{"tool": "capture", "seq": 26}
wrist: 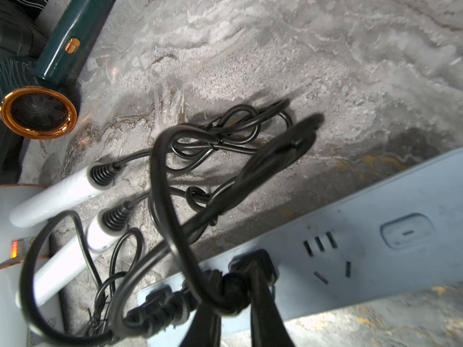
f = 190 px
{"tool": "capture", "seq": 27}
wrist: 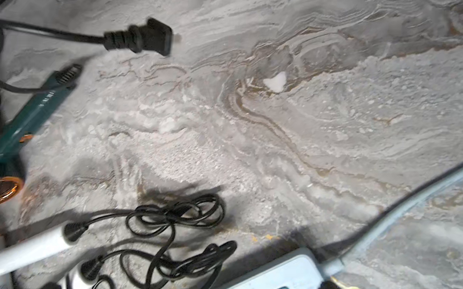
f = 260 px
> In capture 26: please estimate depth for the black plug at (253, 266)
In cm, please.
About 9.4 centimetres from the camera.
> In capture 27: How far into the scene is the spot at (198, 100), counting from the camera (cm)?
Around 29.2 centimetres.
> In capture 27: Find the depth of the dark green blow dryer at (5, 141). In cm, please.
Depth: 33.7 centimetres.
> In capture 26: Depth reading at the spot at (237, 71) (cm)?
Estimated at 15.8 centimetres.
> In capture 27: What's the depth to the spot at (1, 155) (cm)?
The camera is 34.1 centimetres from the spot at (1, 155).
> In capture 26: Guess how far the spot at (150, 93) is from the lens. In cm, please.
Looks like 20.9 centimetres.
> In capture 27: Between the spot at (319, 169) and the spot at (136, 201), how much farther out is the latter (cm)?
The spot at (136, 201) is 5.8 centimetres farther back.
